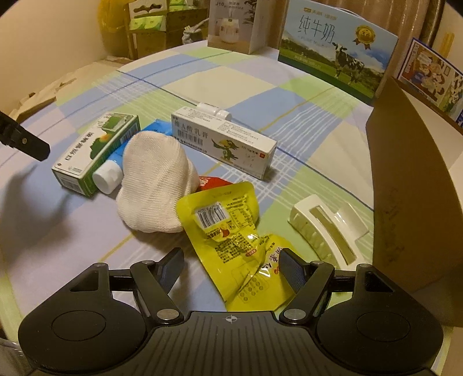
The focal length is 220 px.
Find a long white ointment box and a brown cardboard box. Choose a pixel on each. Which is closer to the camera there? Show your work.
Long white ointment box: pixel (223, 142), depth ~ 22.1 cm
Brown cardboard box: pixel (405, 185), depth ~ 16.0 cm
Compare the depths: 16.0 < 22.1
Closer to the camera: brown cardboard box
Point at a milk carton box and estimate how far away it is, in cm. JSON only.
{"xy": [339, 49], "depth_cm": 36.0}
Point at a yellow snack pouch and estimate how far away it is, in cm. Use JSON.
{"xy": [234, 234], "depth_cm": 15.8}
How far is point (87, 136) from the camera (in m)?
0.206
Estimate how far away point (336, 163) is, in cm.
26.0
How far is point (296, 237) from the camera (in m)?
0.192
